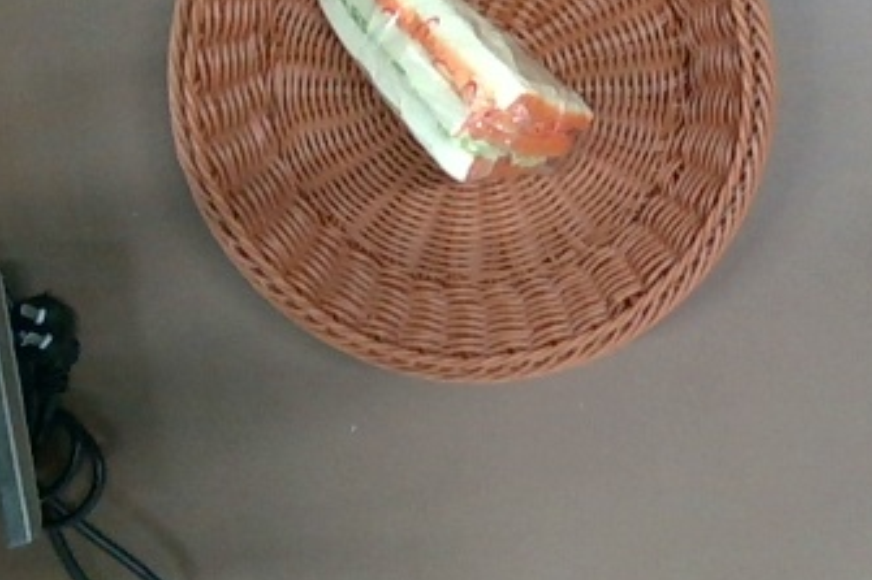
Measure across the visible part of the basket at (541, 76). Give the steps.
Physical size ≈ 28.9 cm
Opposite edges: (170, 76), (771, 76)
Size in the image = 771 − 170 = 601 px
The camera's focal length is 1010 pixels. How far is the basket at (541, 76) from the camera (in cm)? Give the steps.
Depth = focal length × physical size / size in the image = 1010 × 28.9 / 601 = 48.6 cm
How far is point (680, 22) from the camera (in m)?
0.516
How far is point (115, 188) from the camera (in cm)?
55.6
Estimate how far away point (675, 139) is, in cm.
53.2
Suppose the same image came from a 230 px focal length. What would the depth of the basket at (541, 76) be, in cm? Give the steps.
Depth = focal length × physical size / size in the image = 230 × 28.9 / 601 = 11.1 cm
